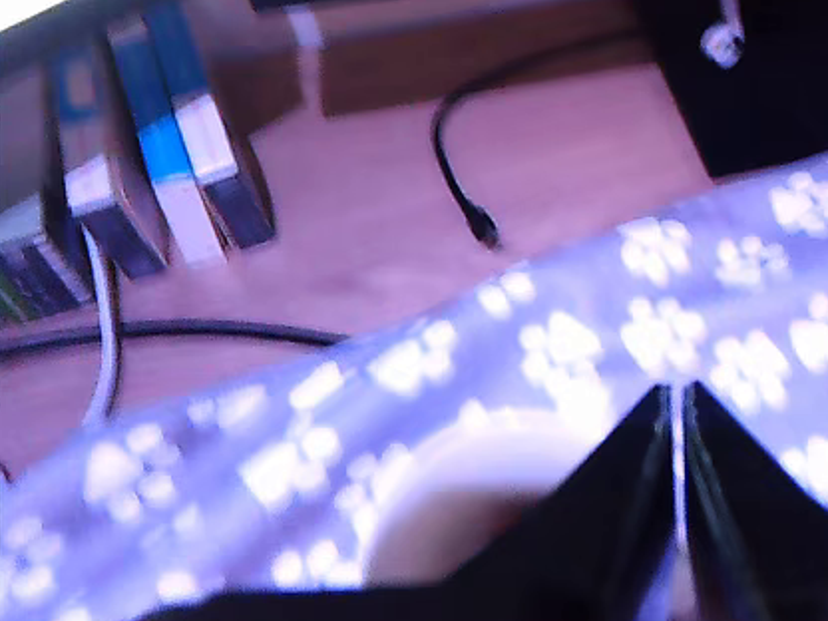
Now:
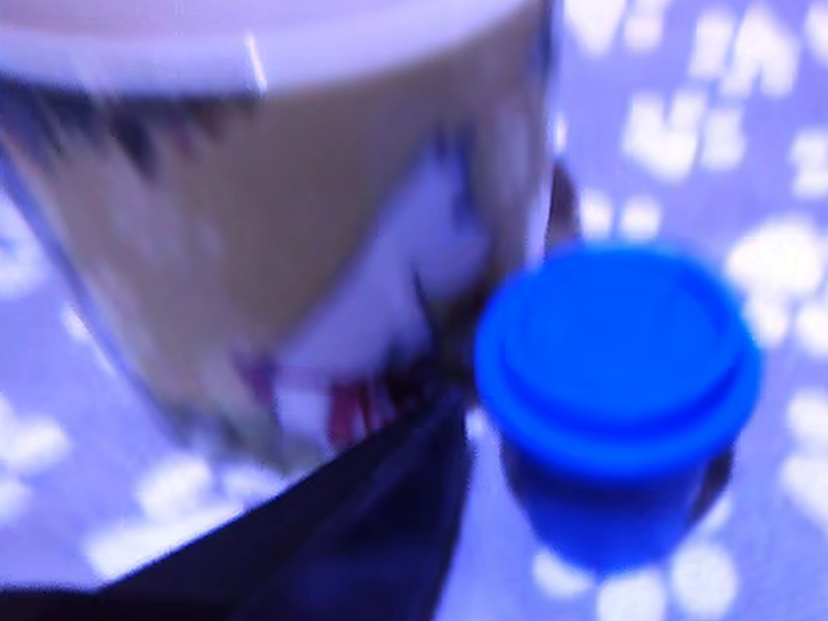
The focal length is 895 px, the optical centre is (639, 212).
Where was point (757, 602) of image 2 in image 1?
out of view
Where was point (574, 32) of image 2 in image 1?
[635, 363]
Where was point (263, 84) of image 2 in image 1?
out of view
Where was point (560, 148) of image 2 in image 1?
hidden
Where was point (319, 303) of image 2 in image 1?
out of view
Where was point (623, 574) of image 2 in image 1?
out of view
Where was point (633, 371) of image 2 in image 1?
out of view
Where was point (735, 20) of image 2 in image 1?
[743, 343]
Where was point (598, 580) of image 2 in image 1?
out of view
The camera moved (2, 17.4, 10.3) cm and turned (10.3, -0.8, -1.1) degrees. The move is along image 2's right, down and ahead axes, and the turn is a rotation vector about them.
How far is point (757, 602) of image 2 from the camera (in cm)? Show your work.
In image 1: out of view, so can't triangulate
Depth by eye ≈ 12.8 cm
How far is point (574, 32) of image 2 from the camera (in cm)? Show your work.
In image 1: (635, 363)
Lens distortion: small
Corrected for the turn = (635, 363) rotated by (-10.3, 0.8, 1.1) degrees = (643, 536)
Shift in y = 536 - 32 = 504 px
Pixels from centre = 536 - 212 = 324 px
Depth = (focal length × move down - pixels from centre × move ahead) / shift = (895 × 17.4 - 324 × 10.3) / 504 = (15573 - 3337.2) / 504 = 12235.8 / 504 = 24.3 cm
